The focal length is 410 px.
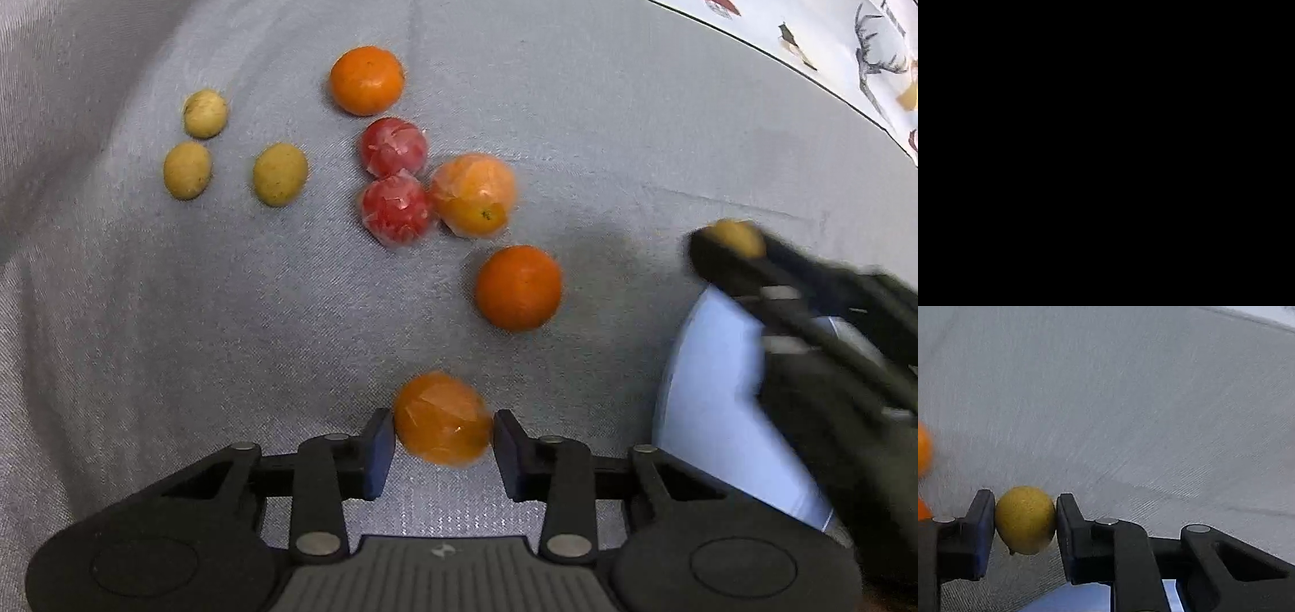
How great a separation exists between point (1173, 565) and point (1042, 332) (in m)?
0.268

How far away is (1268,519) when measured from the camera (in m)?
0.245

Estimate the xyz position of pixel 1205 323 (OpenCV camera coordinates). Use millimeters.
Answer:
(94, -120, 357)

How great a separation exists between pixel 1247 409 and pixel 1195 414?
1.75 inches

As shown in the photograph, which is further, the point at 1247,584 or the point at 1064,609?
the point at 1064,609

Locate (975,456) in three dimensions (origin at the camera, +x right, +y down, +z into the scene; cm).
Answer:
(-7.9, -0.1, 24.4)

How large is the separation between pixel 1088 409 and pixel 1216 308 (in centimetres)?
19.2

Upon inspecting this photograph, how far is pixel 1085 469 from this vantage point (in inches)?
9.89

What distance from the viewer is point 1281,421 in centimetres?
29.6

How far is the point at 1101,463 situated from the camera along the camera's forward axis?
0.255 m

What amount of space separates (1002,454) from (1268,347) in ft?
0.840

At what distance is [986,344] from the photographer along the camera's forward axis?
0.997ft

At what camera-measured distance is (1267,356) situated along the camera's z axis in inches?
13.45

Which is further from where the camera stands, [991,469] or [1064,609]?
[991,469]

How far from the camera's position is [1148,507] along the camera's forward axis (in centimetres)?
24.2

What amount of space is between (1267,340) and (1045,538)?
0.314m

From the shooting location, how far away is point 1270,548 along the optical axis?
0.765 feet

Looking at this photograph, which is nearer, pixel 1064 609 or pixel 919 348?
pixel 1064 609

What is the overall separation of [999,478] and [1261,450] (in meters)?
0.177

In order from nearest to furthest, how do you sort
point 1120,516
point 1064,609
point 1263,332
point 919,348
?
point 1064,609
point 1120,516
point 919,348
point 1263,332

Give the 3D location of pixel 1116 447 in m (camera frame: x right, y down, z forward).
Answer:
(0.007, -0.007, 0.264)

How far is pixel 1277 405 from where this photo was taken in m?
0.306

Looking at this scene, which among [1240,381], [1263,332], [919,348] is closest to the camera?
[919,348]
